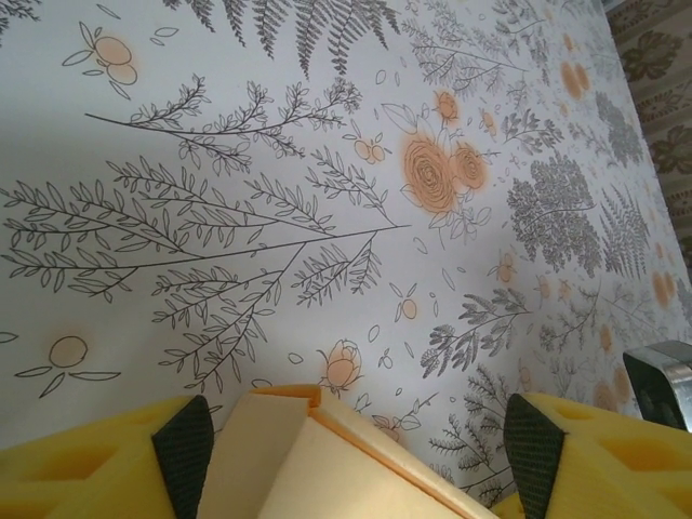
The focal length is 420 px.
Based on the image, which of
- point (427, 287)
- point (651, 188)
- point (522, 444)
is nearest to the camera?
point (522, 444)

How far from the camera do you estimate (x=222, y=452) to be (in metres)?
0.123

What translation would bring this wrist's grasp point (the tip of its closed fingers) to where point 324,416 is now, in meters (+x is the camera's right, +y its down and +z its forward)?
(-0.008, 0.004, 0.009)

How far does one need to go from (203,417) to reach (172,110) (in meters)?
0.104

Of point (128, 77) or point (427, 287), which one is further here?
point (427, 287)

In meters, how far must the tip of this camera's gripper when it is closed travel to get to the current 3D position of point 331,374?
0.067

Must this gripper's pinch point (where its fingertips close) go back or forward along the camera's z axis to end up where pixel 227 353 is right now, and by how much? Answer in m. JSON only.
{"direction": "forward", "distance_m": 0.043}

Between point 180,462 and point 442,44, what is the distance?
0.902 feet

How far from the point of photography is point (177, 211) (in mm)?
136

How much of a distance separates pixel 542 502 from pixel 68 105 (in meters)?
0.156

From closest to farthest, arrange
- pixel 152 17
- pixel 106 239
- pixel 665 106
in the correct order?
pixel 106 239 → pixel 152 17 → pixel 665 106

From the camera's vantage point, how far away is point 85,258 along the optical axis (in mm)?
117

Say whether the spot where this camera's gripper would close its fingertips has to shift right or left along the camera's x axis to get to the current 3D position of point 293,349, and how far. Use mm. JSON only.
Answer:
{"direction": "left", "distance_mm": 22}

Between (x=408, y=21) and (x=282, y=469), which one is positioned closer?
(x=282, y=469)

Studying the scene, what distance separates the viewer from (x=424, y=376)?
0.627 ft

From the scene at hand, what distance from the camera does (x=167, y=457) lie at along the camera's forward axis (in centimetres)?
7.5

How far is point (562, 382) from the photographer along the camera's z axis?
0.270 m

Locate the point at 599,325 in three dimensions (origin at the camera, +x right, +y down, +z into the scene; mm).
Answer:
(194, 51, 325)

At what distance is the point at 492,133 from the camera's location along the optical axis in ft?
0.931

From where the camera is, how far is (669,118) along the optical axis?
0.579m

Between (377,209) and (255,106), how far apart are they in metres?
0.070

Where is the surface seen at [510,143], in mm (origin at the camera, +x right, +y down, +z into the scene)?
(115, -83, 299)

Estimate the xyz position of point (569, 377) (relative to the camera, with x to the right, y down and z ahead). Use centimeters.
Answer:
(14.5, 7.8, 27.6)

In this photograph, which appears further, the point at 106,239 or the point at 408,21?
the point at 408,21

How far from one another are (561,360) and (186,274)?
0.246m

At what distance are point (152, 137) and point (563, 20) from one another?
473 millimetres

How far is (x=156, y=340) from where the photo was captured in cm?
12.4
